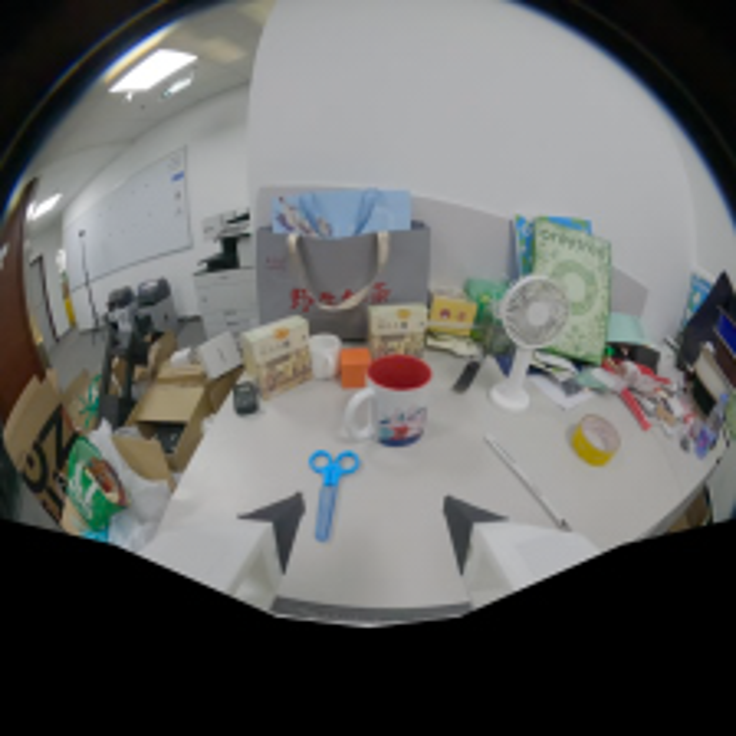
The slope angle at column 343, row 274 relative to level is 84°.
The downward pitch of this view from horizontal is 33°.
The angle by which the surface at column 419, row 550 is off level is 0°.
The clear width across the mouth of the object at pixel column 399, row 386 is 7.4 centimetres.
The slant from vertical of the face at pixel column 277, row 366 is 3°.
